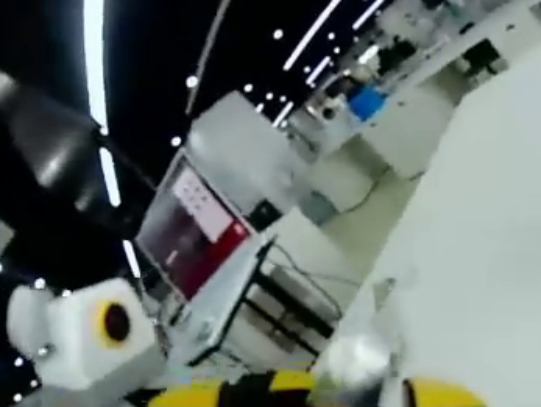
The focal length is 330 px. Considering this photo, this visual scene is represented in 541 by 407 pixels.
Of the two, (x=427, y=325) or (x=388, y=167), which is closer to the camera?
(x=427, y=325)

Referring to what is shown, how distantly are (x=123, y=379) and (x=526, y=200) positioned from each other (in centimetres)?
46.7

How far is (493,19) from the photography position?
1.947 metres

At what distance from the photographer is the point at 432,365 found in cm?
27.9

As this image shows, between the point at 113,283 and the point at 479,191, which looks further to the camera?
the point at 479,191

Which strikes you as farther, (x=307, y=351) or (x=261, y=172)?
(x=261, y=172)

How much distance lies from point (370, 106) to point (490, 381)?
3075 millimetres

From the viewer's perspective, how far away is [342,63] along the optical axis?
539.5 cm

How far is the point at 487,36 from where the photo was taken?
5.361ft

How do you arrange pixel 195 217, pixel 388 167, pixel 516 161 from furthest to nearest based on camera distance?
pixel 388 167 → pixel 195 217 → pixel 516 161

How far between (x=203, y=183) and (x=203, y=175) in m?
0.015

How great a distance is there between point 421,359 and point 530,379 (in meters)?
0.143

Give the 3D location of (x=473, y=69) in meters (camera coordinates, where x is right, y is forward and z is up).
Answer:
(1.953, 2.618, 1.418)

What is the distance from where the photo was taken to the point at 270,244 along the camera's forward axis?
0.588 meters

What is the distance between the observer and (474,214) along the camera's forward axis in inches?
16.72

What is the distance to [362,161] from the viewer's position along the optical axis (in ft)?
12.705

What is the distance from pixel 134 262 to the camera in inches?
196.00

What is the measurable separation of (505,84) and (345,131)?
8.953ft

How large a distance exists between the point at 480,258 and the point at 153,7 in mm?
3217

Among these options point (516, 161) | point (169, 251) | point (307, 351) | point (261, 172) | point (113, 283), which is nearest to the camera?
point (113, 283)

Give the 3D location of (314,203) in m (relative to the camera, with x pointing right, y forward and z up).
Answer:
(0.606, 4.533, 0.002)

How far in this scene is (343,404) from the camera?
0.115 m

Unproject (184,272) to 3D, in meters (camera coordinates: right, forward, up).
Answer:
(-0.211, 0.764, -0.162)
